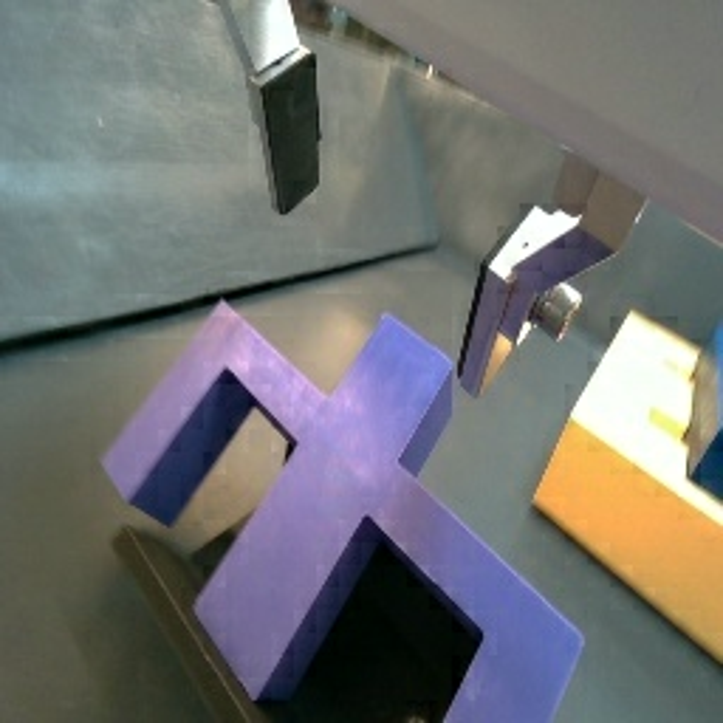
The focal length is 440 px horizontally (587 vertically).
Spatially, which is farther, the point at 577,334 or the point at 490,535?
the point at 577,334

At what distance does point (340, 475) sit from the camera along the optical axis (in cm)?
14.6

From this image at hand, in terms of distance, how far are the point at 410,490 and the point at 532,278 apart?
0.063 metres

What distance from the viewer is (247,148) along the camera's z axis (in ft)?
1.261

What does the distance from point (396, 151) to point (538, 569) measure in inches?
17.24

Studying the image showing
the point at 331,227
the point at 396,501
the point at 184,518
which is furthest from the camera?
the point at 331,227

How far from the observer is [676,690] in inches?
8.18

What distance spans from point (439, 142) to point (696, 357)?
1.145ft

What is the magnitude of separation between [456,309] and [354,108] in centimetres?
21.6

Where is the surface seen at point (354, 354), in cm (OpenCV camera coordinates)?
(0.1, -0.4, 34.5)

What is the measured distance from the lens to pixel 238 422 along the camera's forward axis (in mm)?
194

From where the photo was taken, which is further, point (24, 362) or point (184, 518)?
point (24, 362)

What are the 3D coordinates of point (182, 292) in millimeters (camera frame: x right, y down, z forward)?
(-121, -36, 311)

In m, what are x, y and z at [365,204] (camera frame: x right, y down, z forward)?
(0.014, -0.132, 0.495)

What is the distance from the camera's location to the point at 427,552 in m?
0.131

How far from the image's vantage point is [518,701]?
0.113 meters

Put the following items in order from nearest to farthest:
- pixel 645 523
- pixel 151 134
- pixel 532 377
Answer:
1. pixel 645 523
2. pixel 151 134
3. pixel 532 377

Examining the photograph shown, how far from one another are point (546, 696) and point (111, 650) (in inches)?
5.61

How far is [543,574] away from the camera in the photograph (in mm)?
237

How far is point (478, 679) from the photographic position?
116mm

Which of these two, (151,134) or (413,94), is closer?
(151,134)

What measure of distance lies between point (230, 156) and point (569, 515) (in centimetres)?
32.3

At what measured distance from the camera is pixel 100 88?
30.1cm
